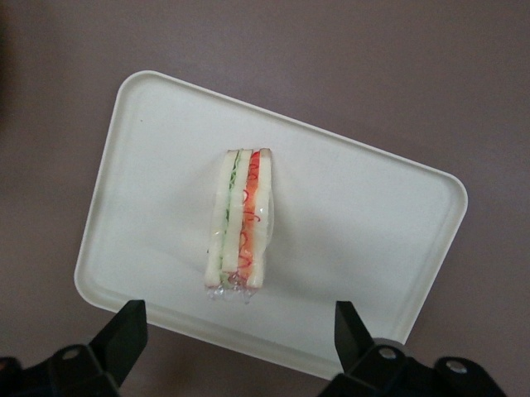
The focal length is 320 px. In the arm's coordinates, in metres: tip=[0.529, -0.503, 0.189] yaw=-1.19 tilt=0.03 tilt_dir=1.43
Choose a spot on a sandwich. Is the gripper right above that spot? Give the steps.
Sandwich: pixel (241, 222)
Going straight down, the gripper lands at: (255, 247)
Error right in the picture ~ -0.012 m
Error up in the picture ~ 0.018 m
Picture right, in the arm's axes = (cos(yaw), sin(yaw)) = (cos(-1.19), sin(-1.19)) = (0.372, -0.928)
Picture up, in the arm's axes = (-sin(yaw), cos(yaw)) = (0.928, 0.372)
Move = error right * picture right + error up * picture up = -0.012 * (0.372, -0.928) + 0.018 * (0.928, 0.372) = (0.012, 0.018) m
New position = tip + move = (0.529, -0.503) + (0.012, 0.018) = (0.541, -0.485) m
Distance to move = sqrt(0.012**2 + 0.018**2) = 0.022 m
Lined up (within 0.02 m)? 0.022 >= 0.02, so no
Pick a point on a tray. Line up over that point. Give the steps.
Tray: pixel (356, 223)
Going straight down, the gripper lands at: (255, 247)
Error right in the picture ~ 0.105 m
Error up in the picture ~ 0.000 m
Picture right, in the arm's axes = (cos(yaw), sin(yaw)) = (cos(-1.19), sin(-1.19)) = (0.372, -0.928)
Picture up, in the arm's axes = (-sin(yaw), cos(yaw)) = (0.928, 0.372)
Move = error right * picture right + error up * picture up = 0.105 * (0.372, -0.928) + 0.000 * (0.928, 0.372) = (0.039, -0.097) m
New position = tip + move = (0.529, -0.503) + (0.039, -0.097) = (0.568, -0.600) m
Distance to move = sqrt(0.039**2 + (-0.097)**2) = 0.105 m
Already lined up (within 0.02 m)? 0.105 >= 0.02, so no
